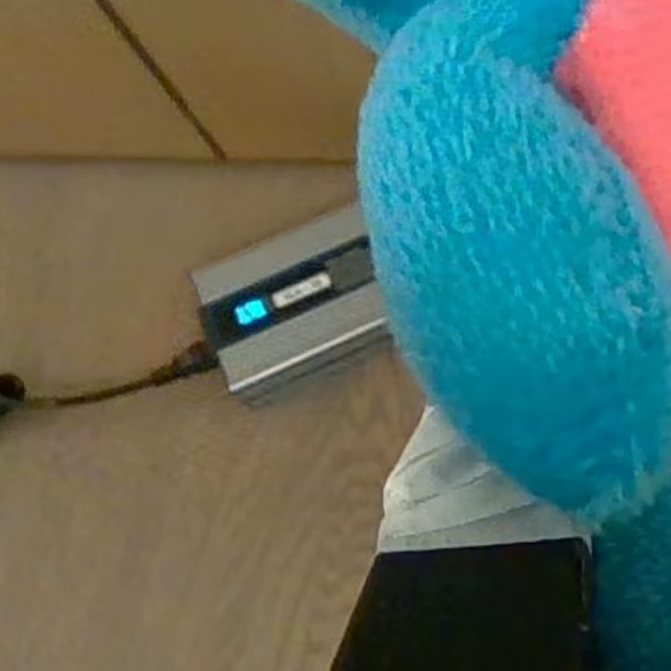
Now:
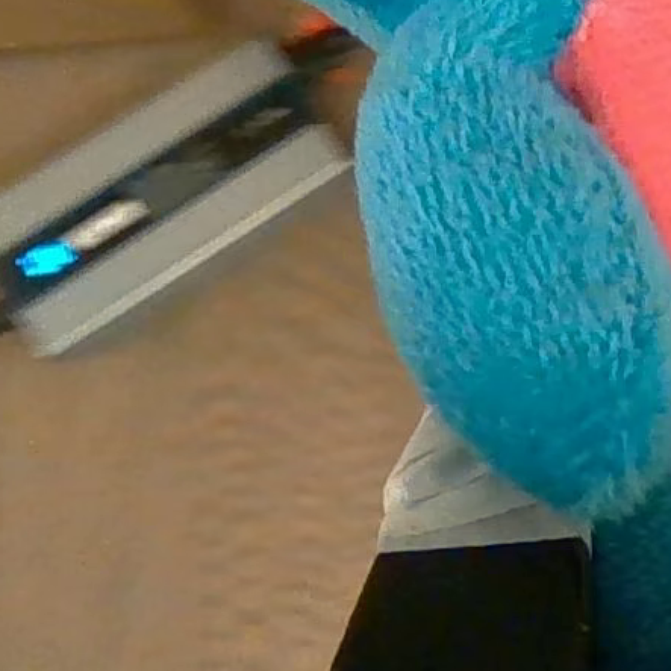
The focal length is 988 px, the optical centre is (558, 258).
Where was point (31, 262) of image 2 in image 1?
[238, 312]
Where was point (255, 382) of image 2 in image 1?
[394, 450]
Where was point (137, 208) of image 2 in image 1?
[324, 279]
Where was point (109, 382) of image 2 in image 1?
[272, 432]
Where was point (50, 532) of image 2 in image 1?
[193, 557]
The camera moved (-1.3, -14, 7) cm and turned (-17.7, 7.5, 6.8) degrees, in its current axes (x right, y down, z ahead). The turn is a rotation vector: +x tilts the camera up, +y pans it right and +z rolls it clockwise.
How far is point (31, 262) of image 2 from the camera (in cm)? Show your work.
In image 1: (238, 312)
Lens distortion: small
With the camera's turn undone = (238, 312) rotated by (17.7, -7.5, -6.8) degrees = (67, 46)
Parallax in y = 46 - 262 = -216 px
Pixels from centre = 46 - 258 = -212 px
Depth = (focal length * move down - pixels from centre * move ahead) / parallax = (988 * (-14) - (-212) * 7) / (-216) = (-13832 - (-1484)) / (-216) = -12348 / (-216) = 57.2 cm
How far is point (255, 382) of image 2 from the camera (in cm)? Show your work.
In image 1: (394, 450)
Lens distortion: small
With the camera's turn undone = (394, 450) rotated by (17.7, -7.5, -6.8) degrees = (266, 170)
Parallax in y = 170 - 382 = -212 px
Pixels from centre = 170 - 258 = -88 px
Depth = (focal length * move down - pixels from centre * move ahead) / parallax = (988 * (-14) - (-88) * 7) / (-212) = (-13832 - (-616)) / (-212) = -13216 / (-212) = 62.3 cm
